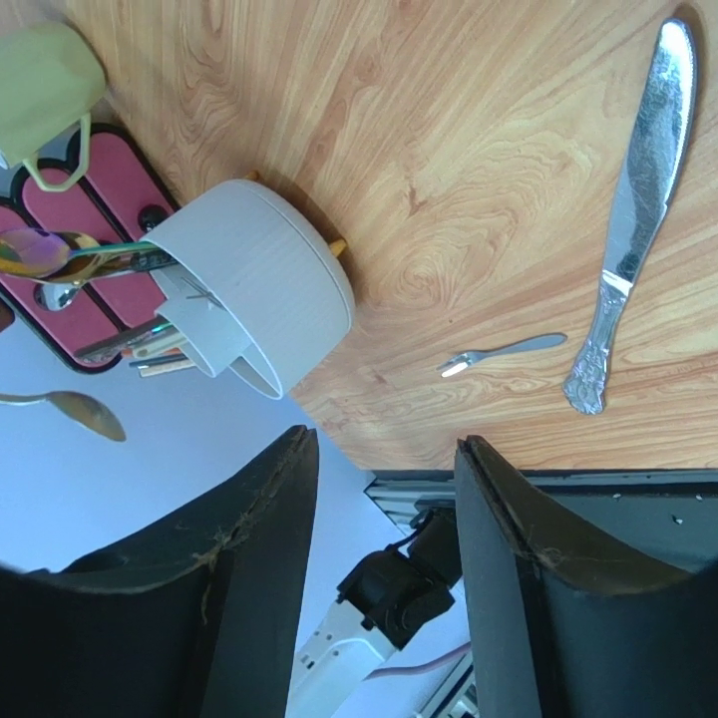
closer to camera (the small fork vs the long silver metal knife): the long silver metal knife
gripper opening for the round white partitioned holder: 113mm
